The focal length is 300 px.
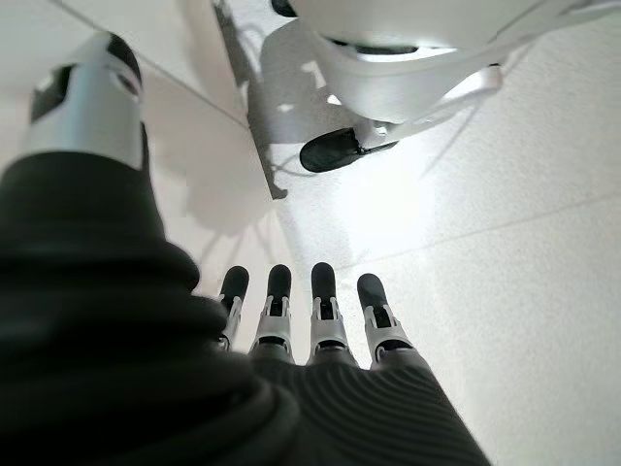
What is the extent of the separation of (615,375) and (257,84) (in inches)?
33.18

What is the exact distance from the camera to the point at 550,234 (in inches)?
21.82

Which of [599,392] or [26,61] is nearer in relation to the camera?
[26,61]

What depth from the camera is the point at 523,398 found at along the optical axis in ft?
1.91

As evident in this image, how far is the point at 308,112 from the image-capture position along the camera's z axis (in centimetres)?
54.6

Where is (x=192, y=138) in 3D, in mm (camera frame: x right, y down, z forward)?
(-81, -65, 253)

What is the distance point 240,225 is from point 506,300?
1.754 feet

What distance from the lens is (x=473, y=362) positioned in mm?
581

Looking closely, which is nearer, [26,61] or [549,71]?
[26,61]

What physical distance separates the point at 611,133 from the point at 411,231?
1.210ft

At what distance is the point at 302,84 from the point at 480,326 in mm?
548

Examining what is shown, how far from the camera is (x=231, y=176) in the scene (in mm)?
326

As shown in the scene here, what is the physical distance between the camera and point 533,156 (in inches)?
21.38

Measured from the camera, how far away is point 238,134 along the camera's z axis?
40.7 centimetres

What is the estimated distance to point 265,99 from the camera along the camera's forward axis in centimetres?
54.7

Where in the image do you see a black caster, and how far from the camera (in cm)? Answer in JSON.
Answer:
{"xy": [330, 151], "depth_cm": 52.6}

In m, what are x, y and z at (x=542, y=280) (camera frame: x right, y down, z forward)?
(0.454, 0.114, 0.563)

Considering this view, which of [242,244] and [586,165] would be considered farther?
[586,165]
